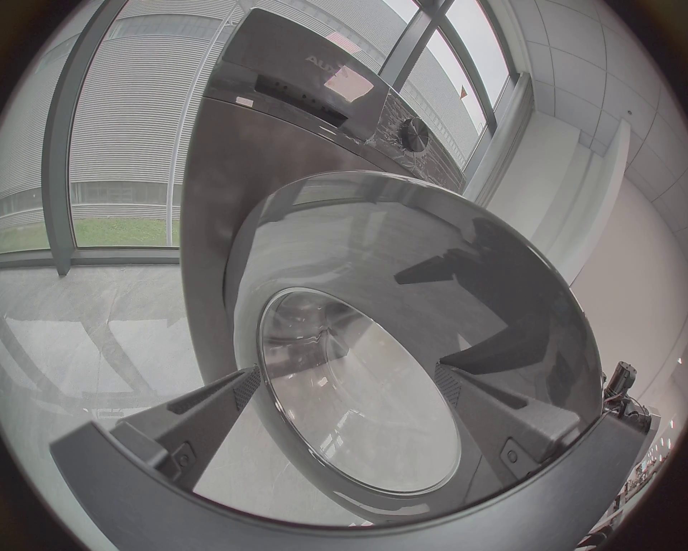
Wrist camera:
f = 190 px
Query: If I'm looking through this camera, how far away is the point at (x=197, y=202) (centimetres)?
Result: Approximately 17.8 cm.
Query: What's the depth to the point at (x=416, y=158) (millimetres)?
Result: Somewhere near 284 mm.
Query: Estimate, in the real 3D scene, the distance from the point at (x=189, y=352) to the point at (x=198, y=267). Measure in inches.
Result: I'd say 20.6 in.
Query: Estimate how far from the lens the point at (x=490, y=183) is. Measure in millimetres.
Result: It's roughly 1583 mm from the lens.
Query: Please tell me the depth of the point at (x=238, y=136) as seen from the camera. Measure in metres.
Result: 0.155 m, roughly.
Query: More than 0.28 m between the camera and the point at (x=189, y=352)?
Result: Yes.
